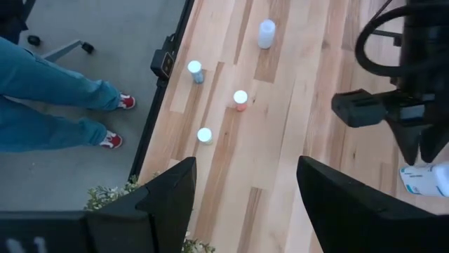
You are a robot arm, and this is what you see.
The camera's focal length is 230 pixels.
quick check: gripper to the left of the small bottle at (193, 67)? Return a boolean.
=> false
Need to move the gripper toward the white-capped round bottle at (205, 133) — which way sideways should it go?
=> left
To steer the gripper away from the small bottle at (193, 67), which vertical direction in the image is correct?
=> down
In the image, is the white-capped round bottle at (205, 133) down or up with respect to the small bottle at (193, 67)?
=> down
